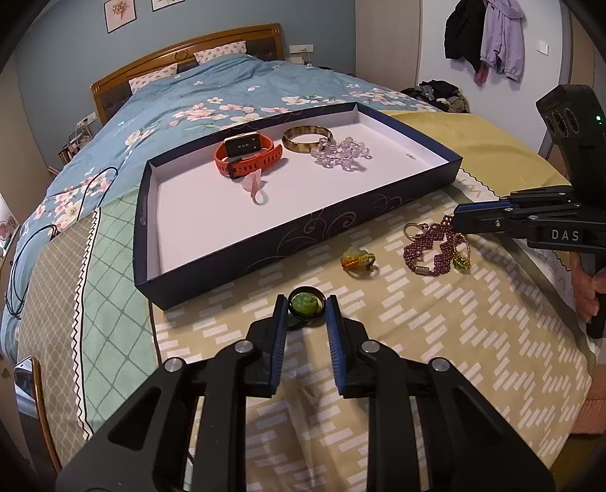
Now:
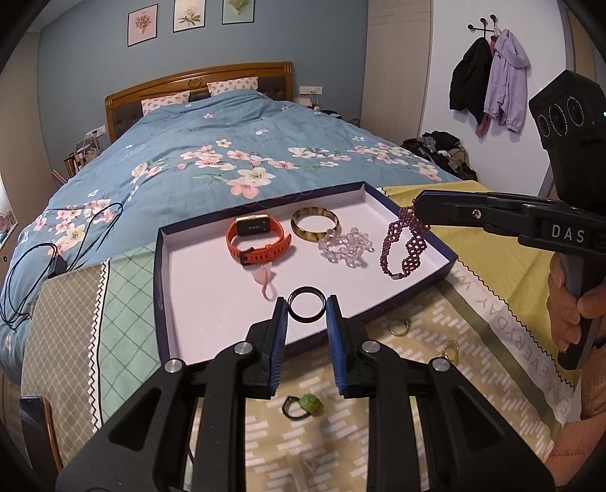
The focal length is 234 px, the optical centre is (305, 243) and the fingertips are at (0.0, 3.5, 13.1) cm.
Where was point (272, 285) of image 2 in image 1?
[263, 191]
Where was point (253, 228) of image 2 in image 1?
[243, 147]
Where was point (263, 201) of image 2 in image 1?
[252, 122]
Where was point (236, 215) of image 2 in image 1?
[225, 137]
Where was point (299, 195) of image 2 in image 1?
[289, 115]
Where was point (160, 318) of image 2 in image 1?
[140, 230]
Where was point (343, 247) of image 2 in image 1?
[338, 154]
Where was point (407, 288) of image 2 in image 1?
[407, 177]
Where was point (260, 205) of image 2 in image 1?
[249, 126]
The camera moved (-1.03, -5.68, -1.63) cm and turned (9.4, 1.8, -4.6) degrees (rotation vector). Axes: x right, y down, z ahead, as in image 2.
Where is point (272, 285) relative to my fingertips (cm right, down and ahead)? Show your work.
Match in image 1: (263, 191)
Lens distortion: small
Without the rotation = (263, 191) rotated by (-9.4, -1.8, 4.6) degrees = (259, 227)
Parallax in y = 227 - 285 = -58 px
Pixels from centre = 227 - 243 = -16 px
Depth = (focal length × move down - pixels from centre × move ahead) / parallax = (234 × (-5.68) - (-16) × (-1.63)) / (-58) = (-1329.12 - 26.08) / (-58) = -1355.2 / (-58) = 23.4 cm
Right of the camera = (x - centre x) × depth / focal length = (272 - 305) × 23.4 / 234 = -3.3 cm
Down from the camera = (y - centre y) × depth / focal length = (285 - 243) × 23.4 / 234 = 4.2 cm
Offset = (right, down, depth) - fingertips = (-3.3, 4.2, 23.4) - (0.0, 3.5, 13.1) = (-3.3, 0.7, 10.3) cm
Would closing now pinch that exact spot? no
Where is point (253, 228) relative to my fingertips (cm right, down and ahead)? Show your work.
Match in image 1: (243, 147)
Lens distortion: too large to triangulate
Depth by eye ≈ 27.4 cm
Right of the camera = (x - centre x) × depth / focal length = (253 - 305) × 27.4 / 234 = -6.1 cm
Down from the camera = (y - centre y) × depth / focal length = (228 - 243) × 27.4 / 234 = -1.8 cm
Offset = (right, down, depth) - fingertips = (-6.1, -1.8, 27.4) - (0.0, 3.5, 13.1) = (-6.1, -5.3, 14.3) cm
Would closing now pinch that exact spot? no
